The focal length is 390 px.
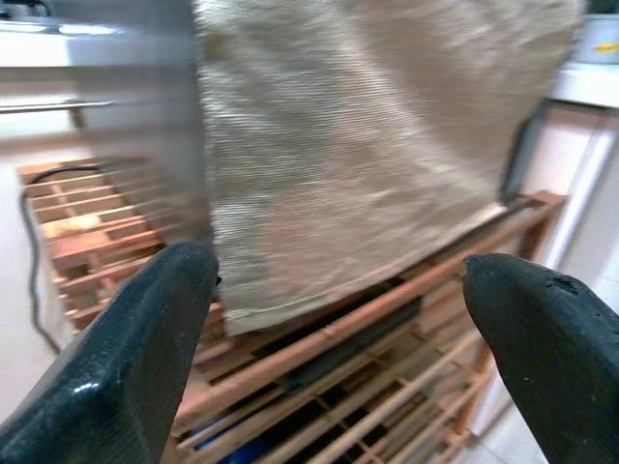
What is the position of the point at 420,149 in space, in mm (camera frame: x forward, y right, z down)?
(280, 79, -56)

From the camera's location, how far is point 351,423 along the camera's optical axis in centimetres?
44.3

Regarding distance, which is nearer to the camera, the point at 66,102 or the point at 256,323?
the point at 256,323

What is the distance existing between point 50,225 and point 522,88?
46.2 cm

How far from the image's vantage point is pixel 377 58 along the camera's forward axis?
0.221 metres

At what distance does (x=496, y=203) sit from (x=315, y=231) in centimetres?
27.4

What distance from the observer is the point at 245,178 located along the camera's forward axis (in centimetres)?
20.8

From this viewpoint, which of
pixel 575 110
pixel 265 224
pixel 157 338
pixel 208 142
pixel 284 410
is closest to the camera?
pixel 157 338

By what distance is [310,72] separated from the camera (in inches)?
7.81

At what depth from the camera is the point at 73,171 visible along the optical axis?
531 millimetres

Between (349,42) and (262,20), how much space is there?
0.051 m

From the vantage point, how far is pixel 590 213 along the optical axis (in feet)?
1.953

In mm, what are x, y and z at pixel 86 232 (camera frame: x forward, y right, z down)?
(385, -219, 5)

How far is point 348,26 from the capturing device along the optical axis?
200mm

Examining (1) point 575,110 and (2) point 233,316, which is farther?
(1) point 575,110

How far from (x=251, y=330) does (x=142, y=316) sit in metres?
0.199

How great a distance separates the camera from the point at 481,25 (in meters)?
0.261

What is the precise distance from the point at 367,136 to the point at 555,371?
0.188m

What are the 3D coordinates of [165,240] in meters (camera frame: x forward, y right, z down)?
(0.323, -0.118, 0.011)

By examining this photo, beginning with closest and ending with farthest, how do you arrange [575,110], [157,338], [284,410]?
[157,338]
[284,410]
[575,110]

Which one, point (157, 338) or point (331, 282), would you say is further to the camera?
point (331, 282)

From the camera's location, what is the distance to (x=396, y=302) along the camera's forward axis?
0.333 metres

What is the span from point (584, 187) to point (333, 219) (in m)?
0.469
